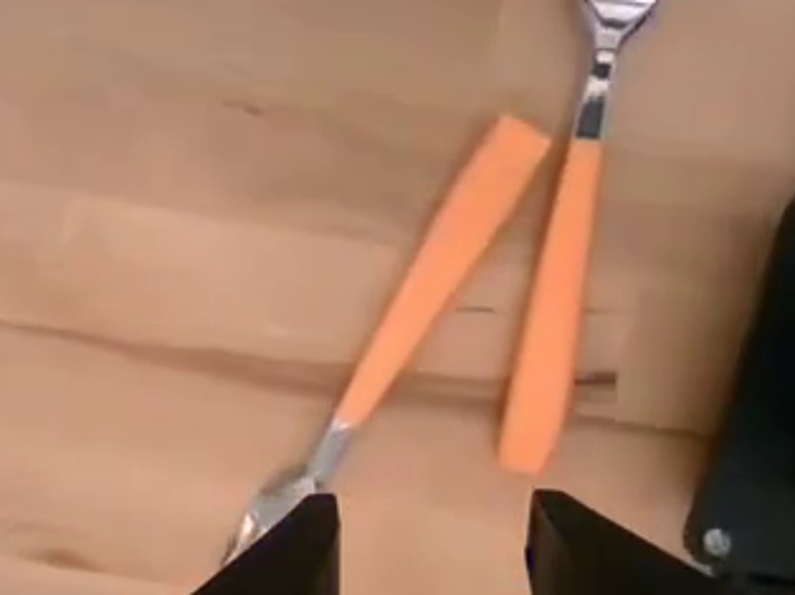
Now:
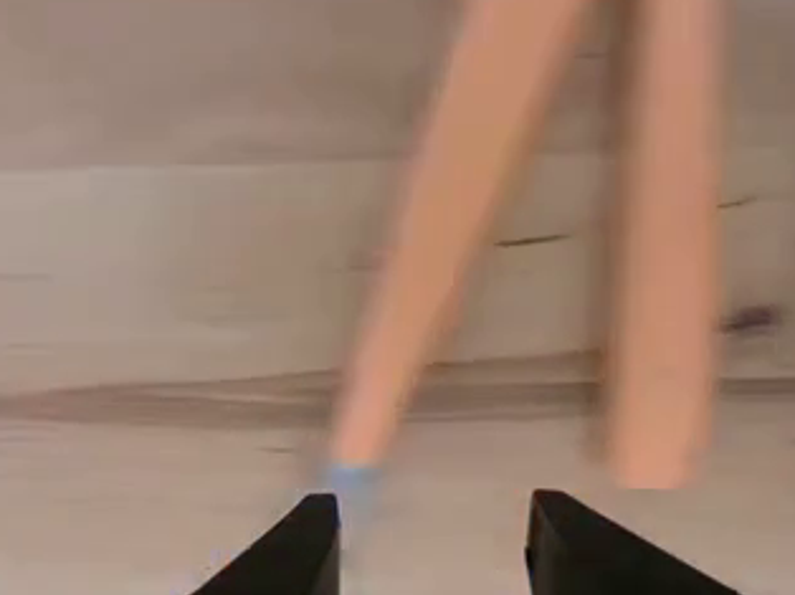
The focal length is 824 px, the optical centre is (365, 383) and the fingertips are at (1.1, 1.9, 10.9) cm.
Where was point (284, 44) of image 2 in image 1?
[355, 172]
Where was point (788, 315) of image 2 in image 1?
[621, 380]
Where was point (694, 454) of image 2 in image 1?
[552, 456]
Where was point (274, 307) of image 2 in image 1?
[317, 320]
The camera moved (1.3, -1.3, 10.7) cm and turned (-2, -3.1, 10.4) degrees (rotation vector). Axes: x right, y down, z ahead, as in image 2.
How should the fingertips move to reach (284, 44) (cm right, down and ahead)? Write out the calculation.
Same point in image 1: (355, 172)
Lens distortion: small
Without the rotation = (355, 172) rotated by (2, 3.1, -10.4) degrees = (359, 143)
Disparity in y = 143 − 44 = 99 px
Pixels from centre = 143 − 383 = -240 px
Depth = (focal length × move down − pixels from centre × move ahead) ÷ disparity = (824 × (-1.3) − (-240) × 10.7) ÷ 99 = (-1071.2 − (-2568)) ÷ 99 = 1496.8 ÷ 99 = 15.1 cm
Right of the camera = (x − centre x) × depth ÷ focal length = (284 − 365) × 15.1 ÷ 824 = -1.5 cm
Down from the camera = (y − centre y) × depth ÷ focal length = (44 − 383) × 15.1 ÷ 824 = -6.2 cm
Offset = (right, down, depth) − fingertips = (-1.5, -6.2, 15.1) − (1.1, 1.9, 10.9) = (-2.6, -8.1, 4.2) cm
If I closed now, would that point be between the fingertips? no
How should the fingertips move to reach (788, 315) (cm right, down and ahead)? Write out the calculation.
Same point in image 1: (621, 380)
Lens distortion: small
Without the rotation = (621, 380) rotated by (2, 3.1, -10.4) degrees = (664, 300)
Disparity in x = 664 − 788 = -124 px
Pixels from centre = 664 − 365 = 299 px
Depth = (focal length × move right − pixels from centre × move ahead) ÷ disparity = (824 × 1.3 − 299 × 10.7) ÷ (-124) = (1071.2 − 3199.3) ÷ (-124) = -2128.1 ÷ (-124) = 17.2 cm
Right of the camera = (x − centre x) × depth ÷ focal length = (788 − 365) × 17.2 ÷ 824 = 8.8 cm
Down from the camera = (y − centre y) × depth ÷ focal length = (315 − 383) × 17.2 ÷ 824 = -1.4 cm
Offset = (right, down, depth) − fingertips = (8.8, -1.4, 17.2) − (1.1, 1.9, 10.9) = (7.7, -3.3, 6.3) cm
If I closed now, would that point be between the fingertips? no
